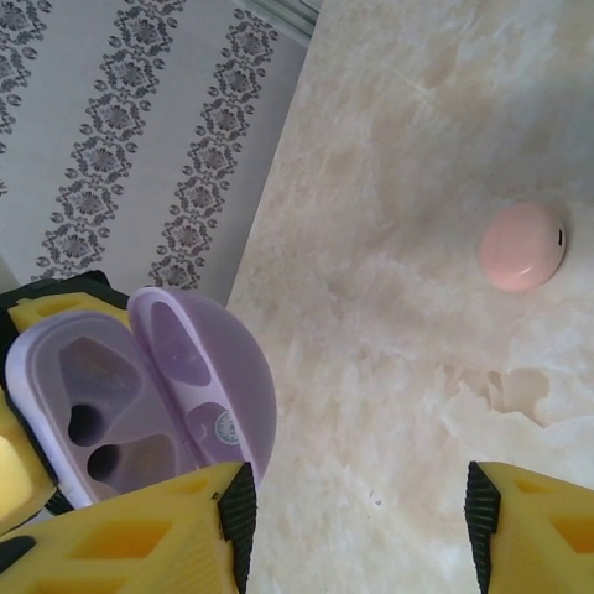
Input: Which side of the frame should the pink case at [521, 245] be slid toward to align with the gripper?
Output: Left.
Input: Which way across the photo must the pale purple case at [135, 396] be dragged so that it reaches the pink case at [521, 245]? Answer right or left.
Output: Right.
Input: quick depth q: does the pink case at [521, 245] need to go farther from the cam or closer to the cam to get to the pale purple case at [135, 396]?
Output: Closer.
Input: Should the gripper go down or up in the frame to widen its gap from the pale purple case at [135, 396]?
Output: Down.
Input: Picture-wise, does getting the pink case at [521, 245] to the pale purple case at [135, 396] require moving it down or up?
Output: Down.
